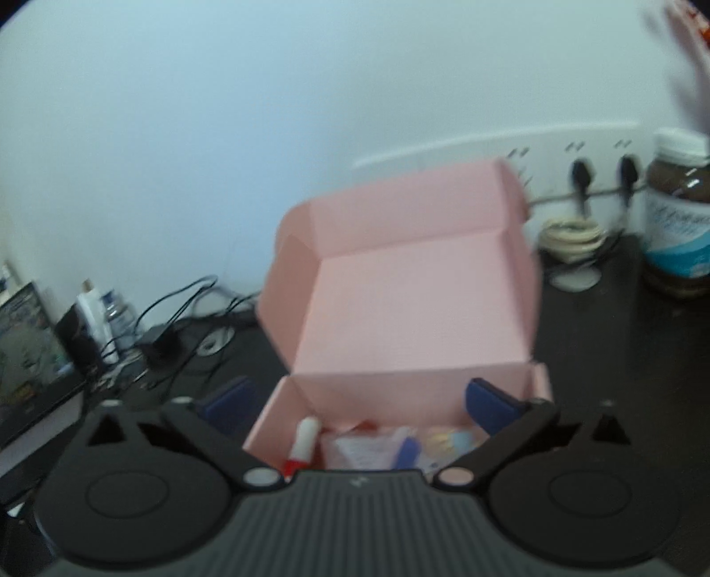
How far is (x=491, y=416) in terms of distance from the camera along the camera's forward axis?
10.2 centimetres

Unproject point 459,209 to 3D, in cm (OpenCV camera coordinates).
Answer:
(8.0, -7.2, 24.1)

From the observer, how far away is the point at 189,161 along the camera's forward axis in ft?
1.369

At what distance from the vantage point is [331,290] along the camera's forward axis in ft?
0.871

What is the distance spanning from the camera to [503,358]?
179 millimetres

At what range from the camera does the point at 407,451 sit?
181 mm

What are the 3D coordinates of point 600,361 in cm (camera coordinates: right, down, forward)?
(20.2, 5.0, 21.3)

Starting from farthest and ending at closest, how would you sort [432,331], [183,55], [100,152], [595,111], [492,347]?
[100,152], [183,55], [595,111], [432,331], [492,347]

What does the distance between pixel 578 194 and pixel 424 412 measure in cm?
35.7

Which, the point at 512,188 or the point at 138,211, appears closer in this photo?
the point at 512,188

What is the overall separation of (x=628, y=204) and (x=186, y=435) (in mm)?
526

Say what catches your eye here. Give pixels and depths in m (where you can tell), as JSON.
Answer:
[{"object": "white lid", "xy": [681, 147]}, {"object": "wall plugs", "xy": [582, 176], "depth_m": 0.325}]

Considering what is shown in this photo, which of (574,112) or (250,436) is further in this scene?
(574,112)

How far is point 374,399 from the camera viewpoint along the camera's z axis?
221mm

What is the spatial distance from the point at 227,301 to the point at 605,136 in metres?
0.636

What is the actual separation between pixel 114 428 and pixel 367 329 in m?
0.179

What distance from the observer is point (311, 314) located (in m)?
0.258

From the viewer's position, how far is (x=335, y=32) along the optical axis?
30.4cm
